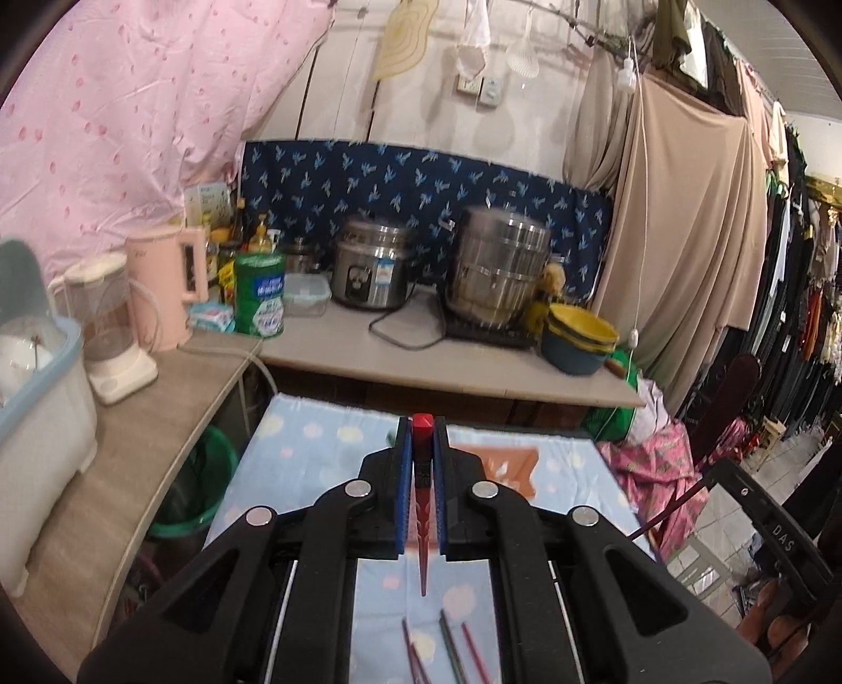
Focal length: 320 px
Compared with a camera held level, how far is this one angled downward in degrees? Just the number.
28
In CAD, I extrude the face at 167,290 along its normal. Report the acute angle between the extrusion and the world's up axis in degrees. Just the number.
87
